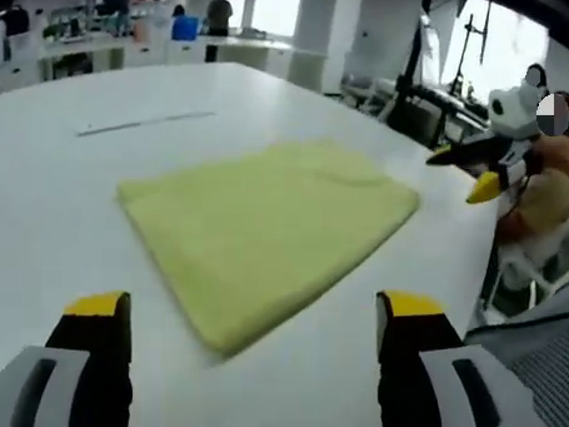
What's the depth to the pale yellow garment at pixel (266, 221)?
About 0.286 m.
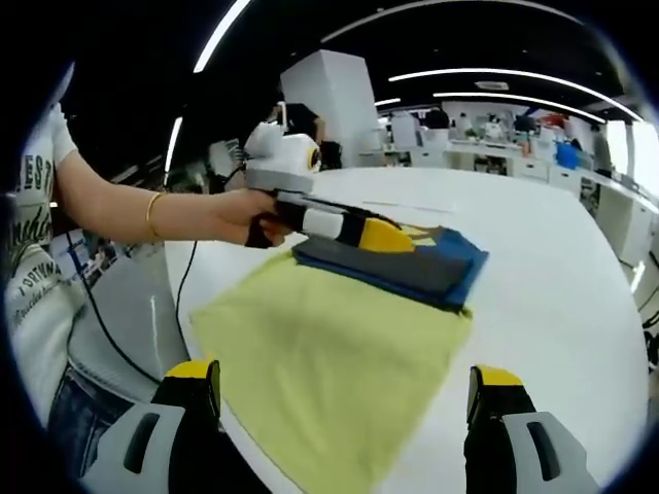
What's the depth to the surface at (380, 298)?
About 0.270 m.
